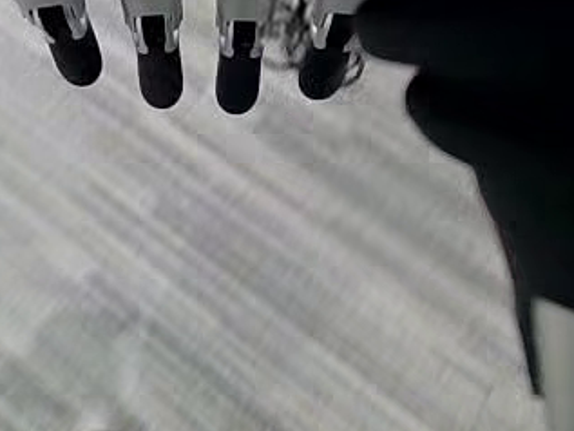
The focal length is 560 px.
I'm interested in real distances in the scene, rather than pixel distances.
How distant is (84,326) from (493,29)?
1.818 feet

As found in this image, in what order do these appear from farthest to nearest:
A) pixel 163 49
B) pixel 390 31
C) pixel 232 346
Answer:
pixel 232 346 → pixel 163 49 → pixel 390 31

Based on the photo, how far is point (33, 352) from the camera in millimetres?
531

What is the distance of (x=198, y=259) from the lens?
23.66 inches

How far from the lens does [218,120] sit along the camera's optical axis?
2.165 feet

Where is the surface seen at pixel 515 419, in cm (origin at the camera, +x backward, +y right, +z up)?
(-63.0, 22.5, -20.3)

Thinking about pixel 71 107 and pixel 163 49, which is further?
pixel 71 107

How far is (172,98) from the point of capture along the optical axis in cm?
19.1

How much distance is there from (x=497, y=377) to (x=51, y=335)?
455mm

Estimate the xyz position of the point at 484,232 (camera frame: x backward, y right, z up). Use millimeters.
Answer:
(-692, 223, -18)

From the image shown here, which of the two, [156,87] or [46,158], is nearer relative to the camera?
[156,87]

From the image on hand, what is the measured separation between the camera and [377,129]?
2.313ft

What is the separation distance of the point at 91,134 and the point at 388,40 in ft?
1.954

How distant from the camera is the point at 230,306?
1.948 ft

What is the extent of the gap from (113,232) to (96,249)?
24mm

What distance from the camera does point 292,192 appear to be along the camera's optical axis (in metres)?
0.653

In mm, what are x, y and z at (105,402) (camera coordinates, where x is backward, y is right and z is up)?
(-535, -171, -177)

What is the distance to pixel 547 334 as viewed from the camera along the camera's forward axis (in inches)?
3.43

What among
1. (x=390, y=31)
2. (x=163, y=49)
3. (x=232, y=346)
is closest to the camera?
(x=390, y=31)

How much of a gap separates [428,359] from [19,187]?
467mm

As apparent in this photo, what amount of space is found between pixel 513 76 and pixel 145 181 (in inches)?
22.87

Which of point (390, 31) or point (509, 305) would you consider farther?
point (509, 305)

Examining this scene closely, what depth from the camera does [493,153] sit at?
0.070 m
